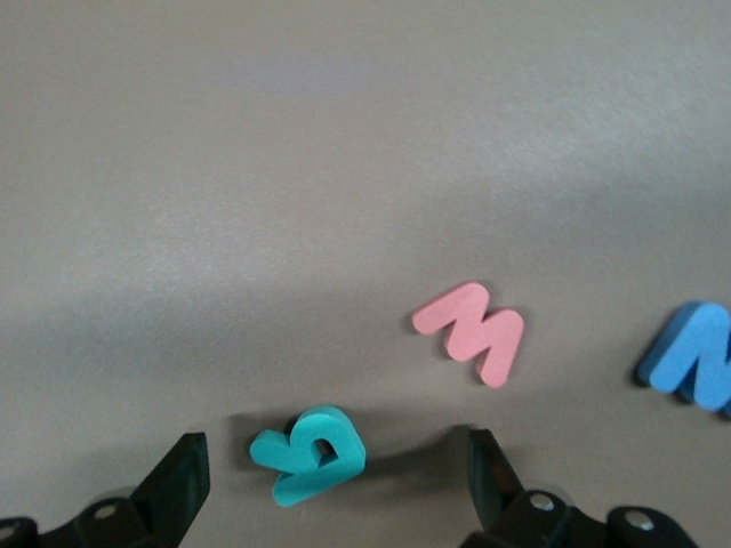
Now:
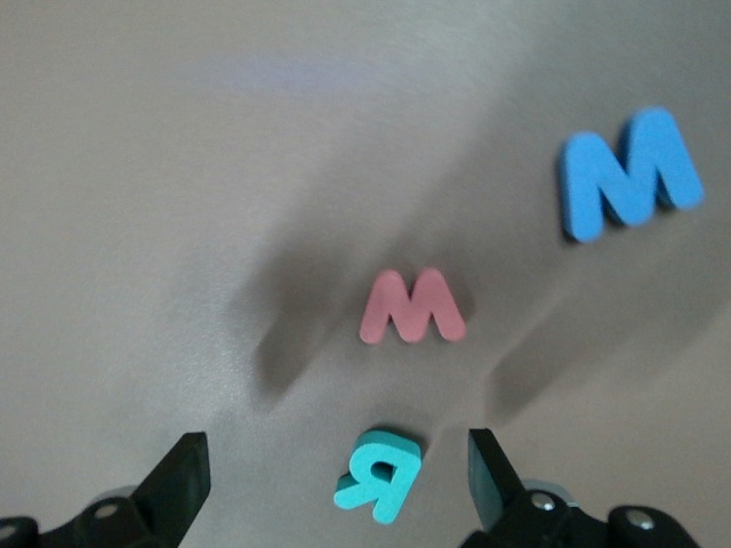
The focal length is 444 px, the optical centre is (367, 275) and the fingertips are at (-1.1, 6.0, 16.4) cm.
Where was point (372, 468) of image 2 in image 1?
[315, 442]
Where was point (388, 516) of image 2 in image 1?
[289, 498]
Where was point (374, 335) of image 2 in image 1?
[428, 326]
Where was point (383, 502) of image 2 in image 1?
[293, 481]
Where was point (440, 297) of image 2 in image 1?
[508, 340]
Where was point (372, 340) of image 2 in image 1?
[423, 330]
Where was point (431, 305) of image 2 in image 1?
[495, 340]
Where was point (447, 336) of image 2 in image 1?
[485, 377]
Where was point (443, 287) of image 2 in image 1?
[517, 333]
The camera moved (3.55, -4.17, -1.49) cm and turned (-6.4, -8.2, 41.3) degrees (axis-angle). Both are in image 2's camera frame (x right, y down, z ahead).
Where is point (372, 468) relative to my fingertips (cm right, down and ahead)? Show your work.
Match in image 1: (315, 442)
Lens distortion: small
Corrected for the turn = (315, 442) rotated by (6.4, 8.2, -41.3) degrees = (477, 364)
Parallax in x = 477 - 372 = 105 px
Pixels from centre = 477 - 367 = 110 px
Depth = (focal length * move right - pixels from centre * move ahead) / parallax = (444 * 3.55 - 110 * (-1.49)) / 105 = (1576.2 - (-163.9)) / 105 = 1740.1 / 105 = 16.6 cm
Right of the camera = (x - centre x) * depth / focal length = (372 - 367) * 16.6 / 444 = 0.2 cm
Down from the camera = (y - centre y) * depth / focal length = (468 - 275) * 16.6 / 444 = 7.2 cm
Offset = (right, down, depth) - fingertips = (0.2, 7.2, 16.6) - (-1.1, 6.0, 16.4) = (1.3, 1.2, 0.2) cm
Would closing now pinch that exact spot? maybe
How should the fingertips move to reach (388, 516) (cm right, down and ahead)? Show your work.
Match in image 1: (289, 498)
Lens distortion: small
Corrected for the turn = (289, 498) rotated by (6.4, 8.2, -41.3) degrees = (493, 419)
Parallax in x = 493 - 388 = 105 px
Pixels from centre = 493 - 367 = 126 px
Depth = (focal length * move right - pixels from centre * move ahead) / parallax = (444 * 3.55 - 126 * (-1.49)) / 105 = (1576.2 - (-187.74)) / 105 = 1763.94 / 105 = 16.8 cm
Right of the camera = (x - centre x) * depth / focal length = (388 - 367) * 16.8 / 444 = 0.8 cm
Down from the camera = (y - centre y) * depth / focal length = (516 - 275) * 16.8 / 444 = 9.1 cm
Offset = (right, down, depth) - fingertips = (0.8, 9.1, 16.8) - (-1.1, 6.0, 16.4) = (1.9, 3.1, 0.4) cm
Would closing now pinch that exact spot? no
